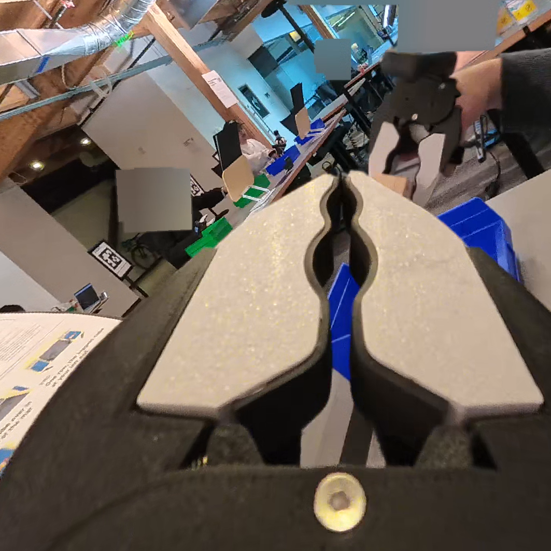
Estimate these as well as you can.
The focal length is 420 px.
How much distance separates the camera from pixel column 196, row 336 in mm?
about 79 mm

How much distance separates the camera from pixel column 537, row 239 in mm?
about 579 mm

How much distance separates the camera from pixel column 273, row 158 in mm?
about 3822 mm

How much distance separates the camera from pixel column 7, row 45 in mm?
about 3400 mm

